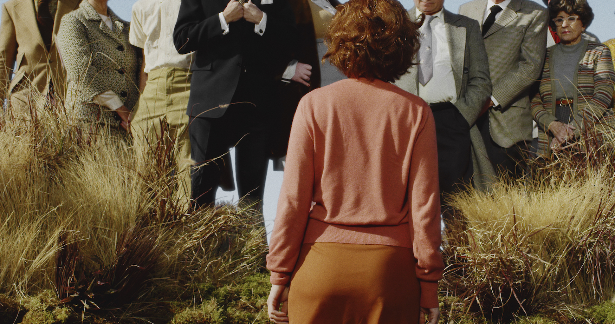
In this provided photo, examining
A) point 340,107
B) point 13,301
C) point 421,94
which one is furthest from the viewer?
point 421,94

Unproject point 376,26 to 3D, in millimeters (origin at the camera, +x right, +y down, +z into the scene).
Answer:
(219, -433, 2558)

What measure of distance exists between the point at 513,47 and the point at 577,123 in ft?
2.36

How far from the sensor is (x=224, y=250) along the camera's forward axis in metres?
5.30

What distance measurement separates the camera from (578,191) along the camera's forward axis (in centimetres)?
495

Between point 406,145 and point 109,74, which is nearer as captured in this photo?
point 406,145

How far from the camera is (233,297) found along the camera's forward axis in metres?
4.89

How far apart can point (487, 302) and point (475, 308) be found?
0.08m

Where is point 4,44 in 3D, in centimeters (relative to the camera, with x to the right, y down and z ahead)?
(-234, -91, 639)

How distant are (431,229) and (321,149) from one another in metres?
0.43

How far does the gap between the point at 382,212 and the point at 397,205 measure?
0.21ft

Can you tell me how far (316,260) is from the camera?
256 centimetres

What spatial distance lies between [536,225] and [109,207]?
2.57m

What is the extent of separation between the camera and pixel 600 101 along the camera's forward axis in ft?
17.9

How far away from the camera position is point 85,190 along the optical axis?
503 cm

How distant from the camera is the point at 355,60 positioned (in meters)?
2.57

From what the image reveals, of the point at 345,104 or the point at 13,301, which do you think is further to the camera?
the point at 13,301

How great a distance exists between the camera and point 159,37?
18.1ft

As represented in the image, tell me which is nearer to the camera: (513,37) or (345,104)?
(345,104)

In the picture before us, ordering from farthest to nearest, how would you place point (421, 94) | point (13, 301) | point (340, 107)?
point (421, 94)
point (13, 301)
point (340, 107)

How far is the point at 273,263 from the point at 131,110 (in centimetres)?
349

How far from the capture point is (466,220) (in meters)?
5.06

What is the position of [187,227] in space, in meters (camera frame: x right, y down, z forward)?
(-0.75, 0.41, 5.13)
